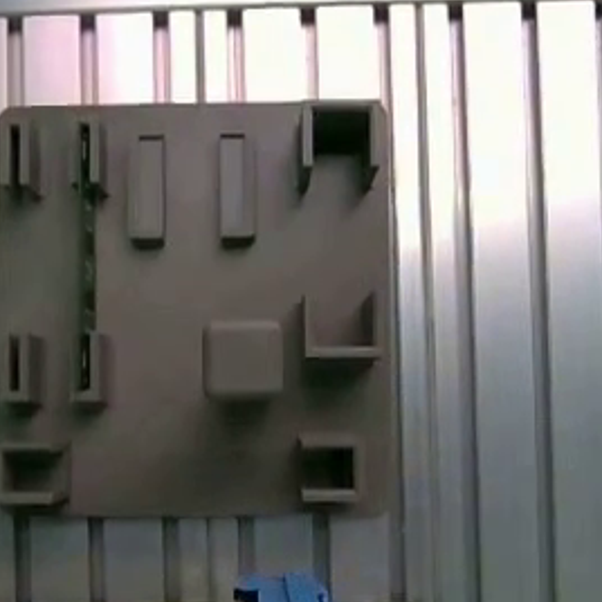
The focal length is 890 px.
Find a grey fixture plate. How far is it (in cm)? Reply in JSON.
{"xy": [194, 252], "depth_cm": 46.4}
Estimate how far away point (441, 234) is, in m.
0.475
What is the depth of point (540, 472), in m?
0.473
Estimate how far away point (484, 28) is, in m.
0.477
